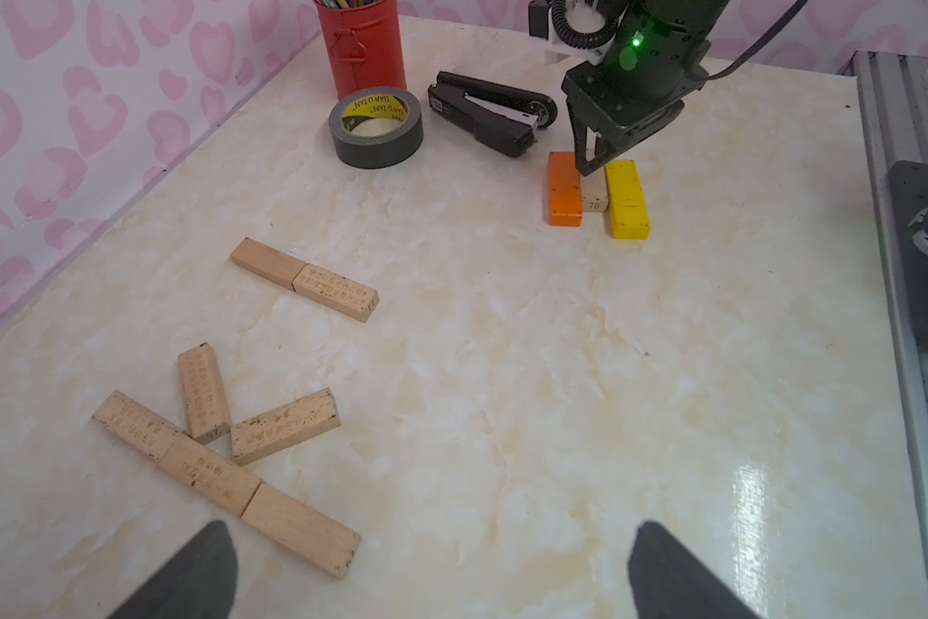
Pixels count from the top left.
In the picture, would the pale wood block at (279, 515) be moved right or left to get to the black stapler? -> right
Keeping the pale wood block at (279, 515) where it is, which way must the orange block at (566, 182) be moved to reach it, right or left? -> left
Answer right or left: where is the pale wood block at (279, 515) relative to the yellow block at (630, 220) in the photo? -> left
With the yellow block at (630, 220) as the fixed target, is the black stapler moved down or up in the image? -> down
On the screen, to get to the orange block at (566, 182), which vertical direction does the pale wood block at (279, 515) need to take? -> up
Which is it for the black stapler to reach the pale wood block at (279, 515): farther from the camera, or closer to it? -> closer
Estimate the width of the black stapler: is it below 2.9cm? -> no
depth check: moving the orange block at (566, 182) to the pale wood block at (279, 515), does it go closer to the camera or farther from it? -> closer
